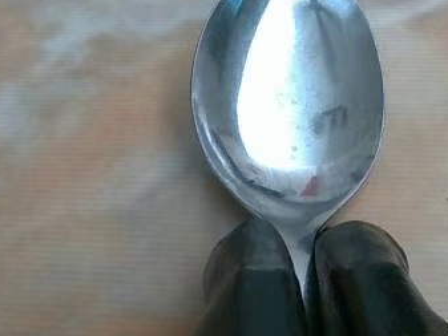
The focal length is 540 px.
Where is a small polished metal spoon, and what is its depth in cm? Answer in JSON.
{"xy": [287, 79], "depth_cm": 12.2}
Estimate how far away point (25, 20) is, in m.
0.15
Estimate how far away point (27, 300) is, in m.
0.11
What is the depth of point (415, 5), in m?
0.14
